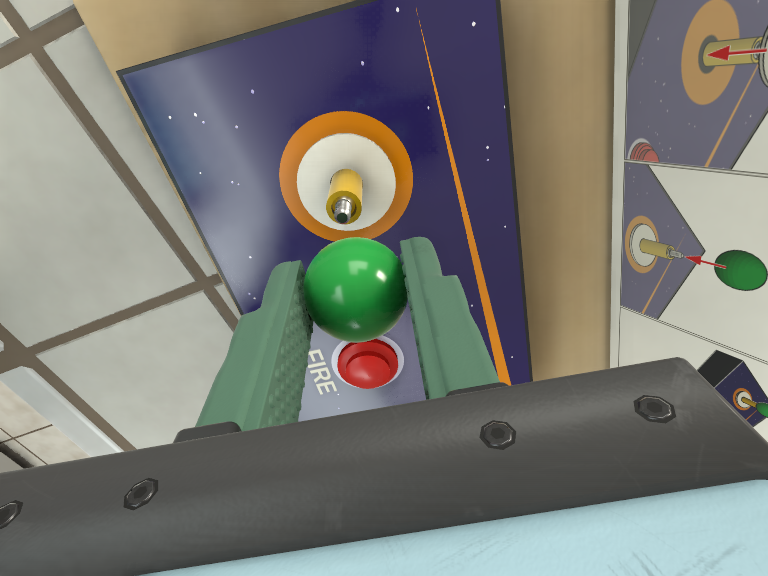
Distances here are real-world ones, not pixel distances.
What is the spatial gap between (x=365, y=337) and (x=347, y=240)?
0.03 meters

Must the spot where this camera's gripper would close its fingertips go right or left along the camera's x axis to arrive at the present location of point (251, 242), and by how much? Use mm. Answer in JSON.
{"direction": "left", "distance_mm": 54}

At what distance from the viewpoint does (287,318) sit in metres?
0.12

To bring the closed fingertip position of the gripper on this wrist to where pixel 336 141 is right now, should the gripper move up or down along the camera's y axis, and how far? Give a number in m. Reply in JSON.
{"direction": "up", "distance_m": 0.057}

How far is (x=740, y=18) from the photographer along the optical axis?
0.17 metres

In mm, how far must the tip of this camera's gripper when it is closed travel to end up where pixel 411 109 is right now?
78

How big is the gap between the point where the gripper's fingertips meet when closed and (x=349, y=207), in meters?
0.03

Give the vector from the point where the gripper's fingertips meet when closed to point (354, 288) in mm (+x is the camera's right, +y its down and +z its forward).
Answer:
(1, 5, -25)

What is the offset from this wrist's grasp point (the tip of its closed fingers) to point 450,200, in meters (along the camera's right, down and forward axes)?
(0.041, -0.036, 0.049)

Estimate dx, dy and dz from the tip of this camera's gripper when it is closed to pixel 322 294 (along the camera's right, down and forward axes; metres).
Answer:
(-0.009, 0.007, -0.023)

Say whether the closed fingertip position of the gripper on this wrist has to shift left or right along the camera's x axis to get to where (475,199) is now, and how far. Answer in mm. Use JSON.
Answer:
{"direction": "right", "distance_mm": 52}

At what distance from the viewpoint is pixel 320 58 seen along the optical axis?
16.9 centimetres

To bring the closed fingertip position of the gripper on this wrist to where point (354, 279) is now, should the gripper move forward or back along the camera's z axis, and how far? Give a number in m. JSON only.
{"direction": "back", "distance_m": 0.025}

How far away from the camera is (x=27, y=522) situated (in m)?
0.06

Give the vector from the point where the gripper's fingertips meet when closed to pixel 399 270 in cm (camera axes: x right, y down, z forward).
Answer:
(1.5, -0.1, -1.6)

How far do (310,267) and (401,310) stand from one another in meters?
0.03

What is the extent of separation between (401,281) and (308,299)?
1.17 inches

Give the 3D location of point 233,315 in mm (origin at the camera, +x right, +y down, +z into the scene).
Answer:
(-108, 20, 310)

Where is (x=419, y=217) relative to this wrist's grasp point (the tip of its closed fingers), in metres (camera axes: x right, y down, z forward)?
(0.027, -0.029, 0.053)

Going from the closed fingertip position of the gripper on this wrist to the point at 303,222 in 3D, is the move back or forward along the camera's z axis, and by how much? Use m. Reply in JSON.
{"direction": "forward", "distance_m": 0.052}
